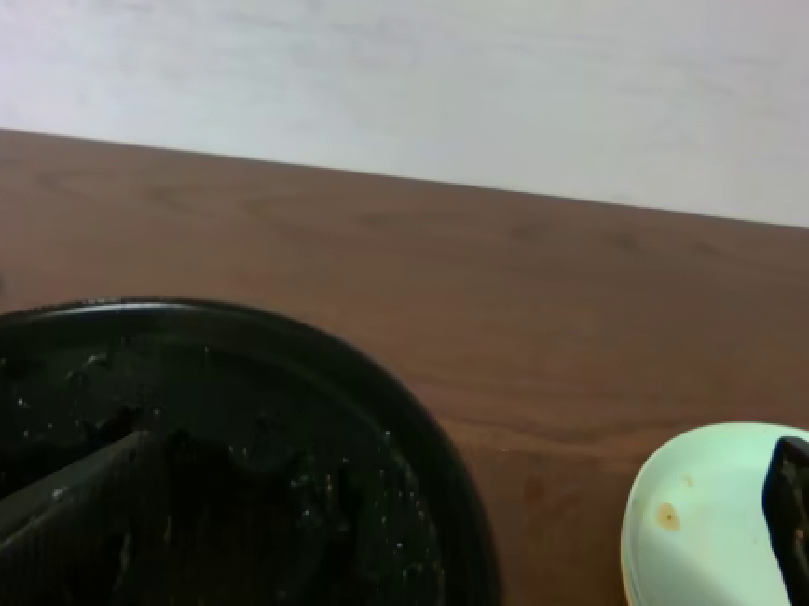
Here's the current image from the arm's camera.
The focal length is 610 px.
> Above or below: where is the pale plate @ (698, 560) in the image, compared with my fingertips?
The pale plate @ (698, 560) appears below the fingertips in the image.
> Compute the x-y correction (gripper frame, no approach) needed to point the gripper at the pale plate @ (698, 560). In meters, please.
Go 0.105 meters right and 0.156 meters down.
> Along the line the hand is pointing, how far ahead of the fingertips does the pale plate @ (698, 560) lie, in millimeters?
Still 116 millimeters.
